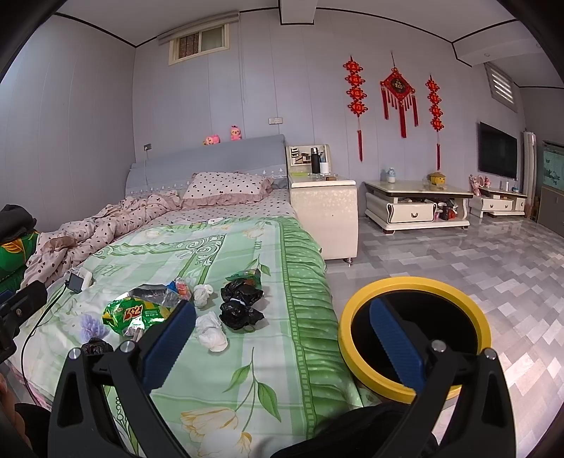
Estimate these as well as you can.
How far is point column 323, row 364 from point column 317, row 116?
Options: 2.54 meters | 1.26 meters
2.54 meters
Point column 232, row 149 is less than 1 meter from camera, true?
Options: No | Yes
No
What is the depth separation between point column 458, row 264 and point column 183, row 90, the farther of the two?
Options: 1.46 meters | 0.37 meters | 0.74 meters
0.74 meters
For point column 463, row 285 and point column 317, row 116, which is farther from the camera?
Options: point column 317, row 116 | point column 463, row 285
point column 317, row 116
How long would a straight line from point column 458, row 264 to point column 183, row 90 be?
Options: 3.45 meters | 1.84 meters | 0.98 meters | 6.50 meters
3.45 meters
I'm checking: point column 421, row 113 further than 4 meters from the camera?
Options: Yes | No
No
